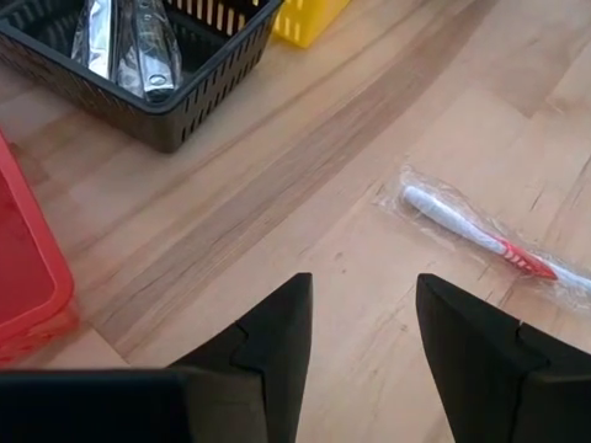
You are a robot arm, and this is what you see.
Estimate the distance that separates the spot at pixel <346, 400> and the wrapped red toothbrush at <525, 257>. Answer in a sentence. The real-world distance between the spot at pixel <346, 400> and the wrapped red toothbrush at <525, 257> is approximately 12.2 cm.
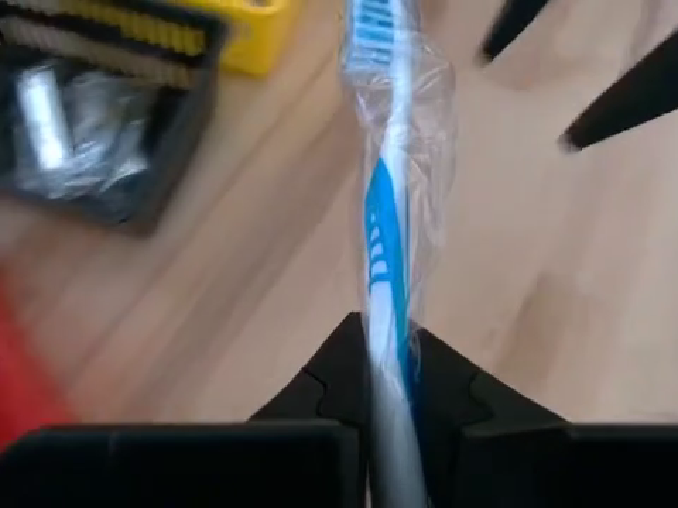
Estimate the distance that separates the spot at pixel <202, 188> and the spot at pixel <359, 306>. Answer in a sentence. The real-world distance between the spot at pixel <202, 188> and the spot at pixel <359, 306> is approximately 10.1 cm.
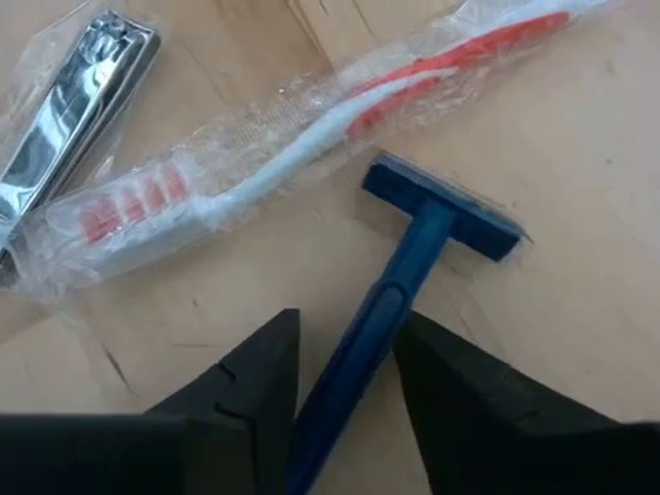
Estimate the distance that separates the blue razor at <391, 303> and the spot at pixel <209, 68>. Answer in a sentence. The real-world distance between the blue razor at <391, 303> and the spot at pixel <209, 68> is approximately 8.3 cm.
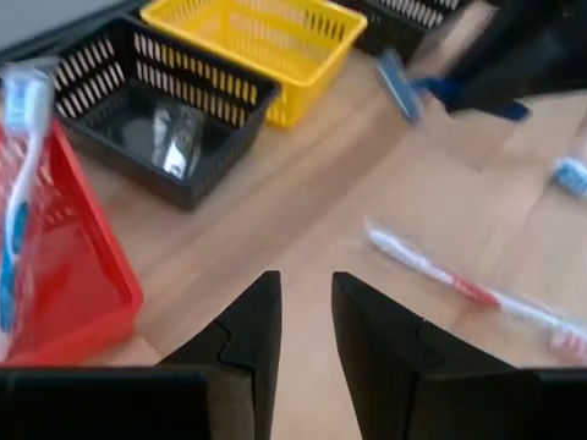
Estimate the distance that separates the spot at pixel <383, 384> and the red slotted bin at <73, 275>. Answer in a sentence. The real-world distance between the spot at pixel <383, 384> and the red slotted bin at <73, 275> is approximately 22.2 cm.
